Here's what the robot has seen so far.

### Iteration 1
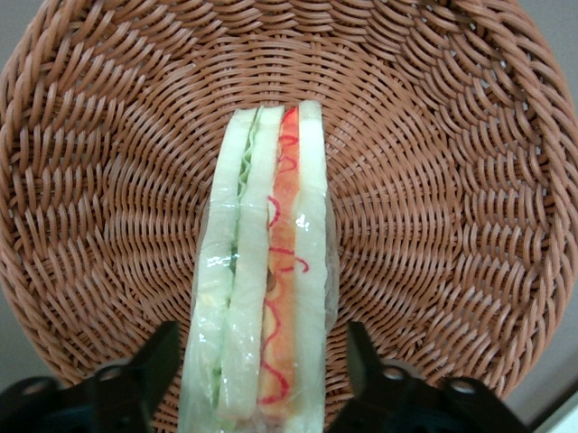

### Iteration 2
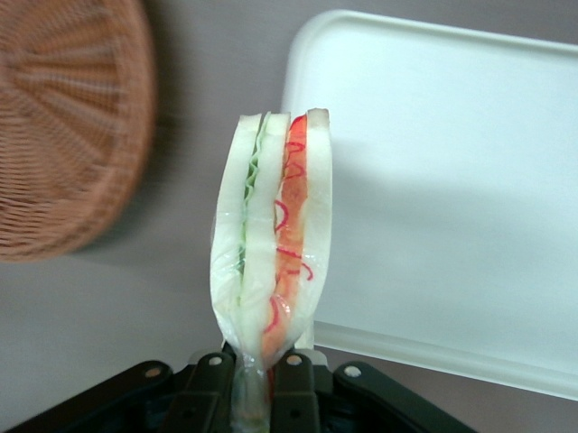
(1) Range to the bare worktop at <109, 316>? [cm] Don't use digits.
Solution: Thirty-five centimetres.
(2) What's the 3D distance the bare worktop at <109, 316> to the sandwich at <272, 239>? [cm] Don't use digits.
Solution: Twenty-nine centimetres.
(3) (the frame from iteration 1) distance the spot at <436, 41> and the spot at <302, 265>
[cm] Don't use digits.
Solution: Twelve centimetres.
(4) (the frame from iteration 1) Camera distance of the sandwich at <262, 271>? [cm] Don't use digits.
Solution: Thirteen centimetres.
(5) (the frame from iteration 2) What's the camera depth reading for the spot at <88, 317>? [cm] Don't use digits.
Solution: Thirty-six centimetres.
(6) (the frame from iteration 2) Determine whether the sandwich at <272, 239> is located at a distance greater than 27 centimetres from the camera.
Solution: No.
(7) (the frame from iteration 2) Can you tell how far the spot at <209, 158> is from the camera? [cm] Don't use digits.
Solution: Twenty-eight centimetres.
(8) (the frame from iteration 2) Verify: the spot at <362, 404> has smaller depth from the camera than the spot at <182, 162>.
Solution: Yes.
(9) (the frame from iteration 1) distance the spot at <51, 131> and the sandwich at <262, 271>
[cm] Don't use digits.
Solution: Fourteen centimetres.
